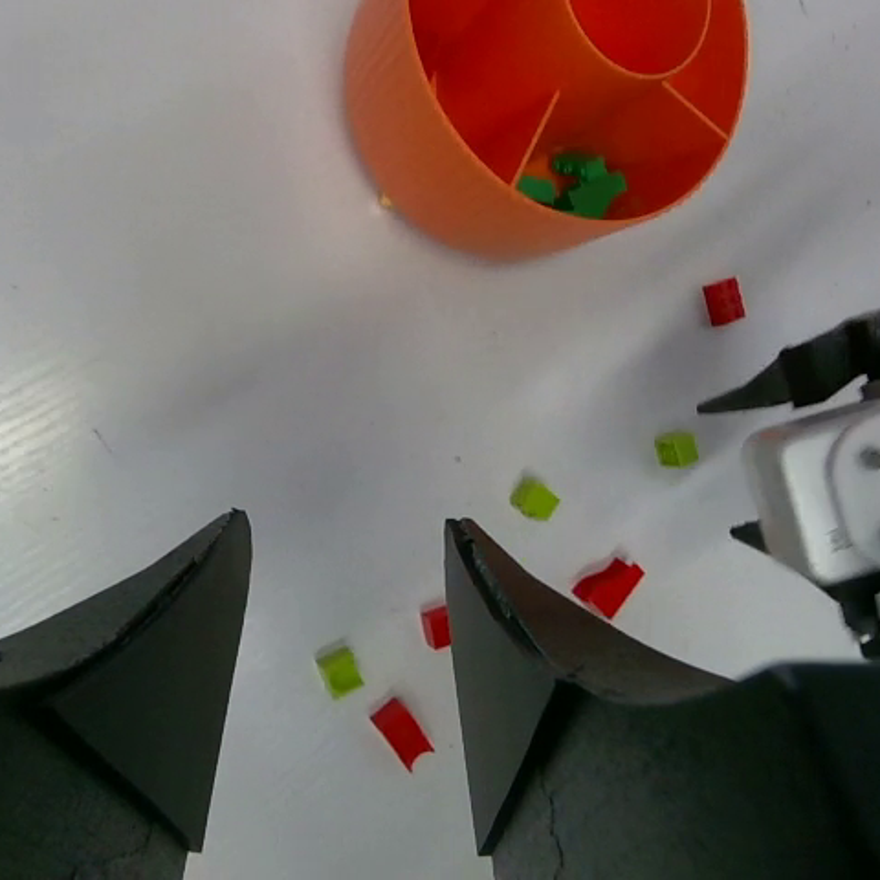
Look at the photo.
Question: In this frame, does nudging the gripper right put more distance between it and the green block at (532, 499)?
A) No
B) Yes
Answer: A

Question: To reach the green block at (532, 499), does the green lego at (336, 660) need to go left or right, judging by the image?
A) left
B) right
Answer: B

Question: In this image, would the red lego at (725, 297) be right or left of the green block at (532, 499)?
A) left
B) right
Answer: B

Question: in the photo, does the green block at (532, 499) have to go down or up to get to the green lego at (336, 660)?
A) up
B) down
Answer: B

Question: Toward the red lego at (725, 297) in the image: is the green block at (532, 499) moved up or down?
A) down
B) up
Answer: B

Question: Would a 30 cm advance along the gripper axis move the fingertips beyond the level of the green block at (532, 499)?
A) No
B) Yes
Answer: B

